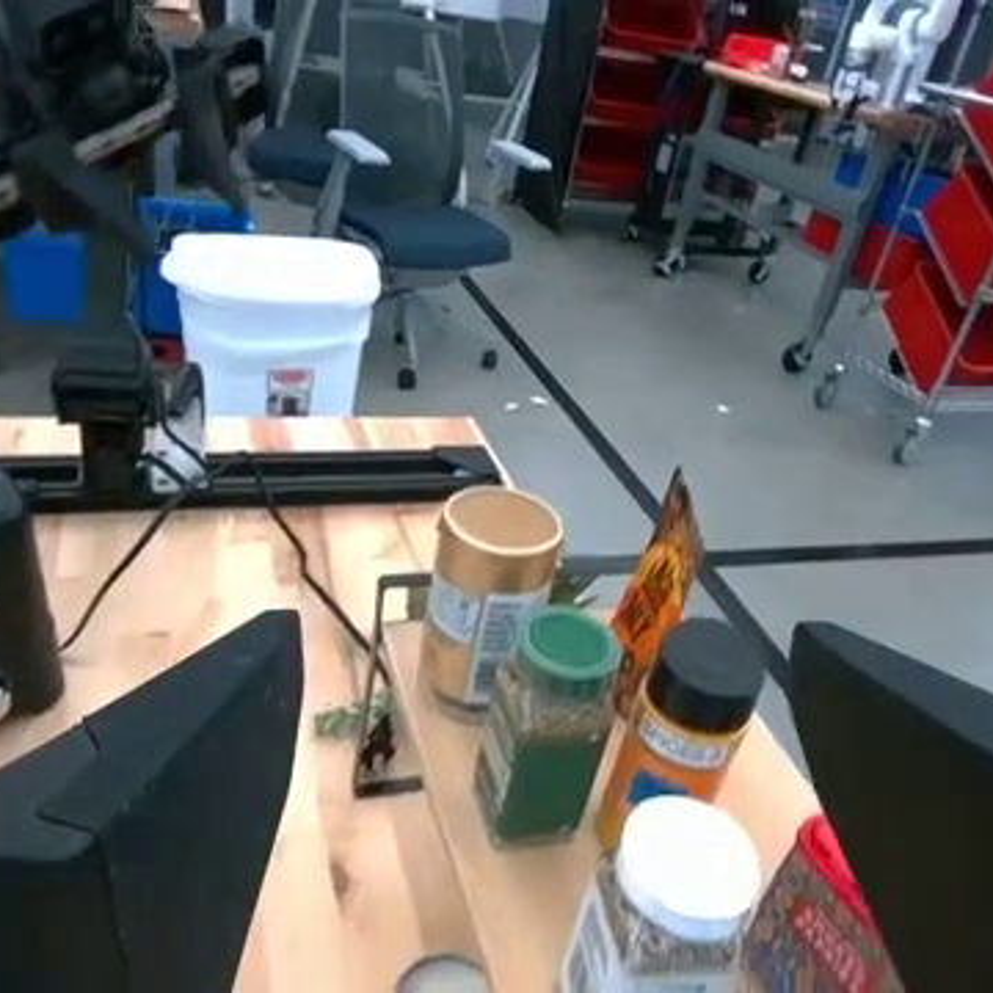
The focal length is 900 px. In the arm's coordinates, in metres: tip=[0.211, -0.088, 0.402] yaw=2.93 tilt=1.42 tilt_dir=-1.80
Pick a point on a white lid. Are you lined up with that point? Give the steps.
White lid: pixel (688, 853)
Going straight down, the gripper lands: below the picture
Gap right in the picture: about 0.082 m
Gap up in the picture: about 0.108 m
Picture right, in the arm's axes = (cos(yaw), sin(yaw)) = (cos(2.93), sin(2.93)) = (-0.978, 0.210)
Picture up, in the arm's axes = (-sin(yaw), cos(yaw)) = (-0.210, -0.978)
Move = gap right * picture right + gap up * picture up = 0.082 * (-0.978, 0.210) + 0.108 * (-0.210, -0.978) = (-0.103, -0.088) m
New position = tip + move = (0.211, -0.088) + (-0.103, -0.088) = (0.108, -0.176) m
Distance to move = sqrt((-0.103)^2 + (-0.088)^2) = 0.135 m
Lined up (within 0.02 m)? 0.135 >= 0.02, so no
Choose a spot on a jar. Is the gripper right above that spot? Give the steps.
Jar: pixel (553, 715)
Going straight down, the gripper lands: below the picture
Gap right in the picture: about 0.048 m
Gap up in the picture: about 0.186 m
Picture right, in the arm's axes = (cos(yaw), sin(yaw)) = (cos(2.93), sin(2.93)) = (-0.978, 0.210)
Picture up, in the arm's axes = (-sin(yaw), cos(yaw)) = (-0.210, -0.978)
Move = gap right * picture right + gap up * picture up = 0.048 * (-0.978, 0.210) + 0.186 * (-0.210, -0.978) = (-0.086, -0.172) m
New position = tip + move = (0.211, -0.088) + (-0.086, -0.172) = (0.125, -0.260) m
Distance to move = sqrt((-0.086)^2 + (-0.172)^2) = 0.192 m
Lined up (within 0.02 m)? 0.192 >= 0.02, so no
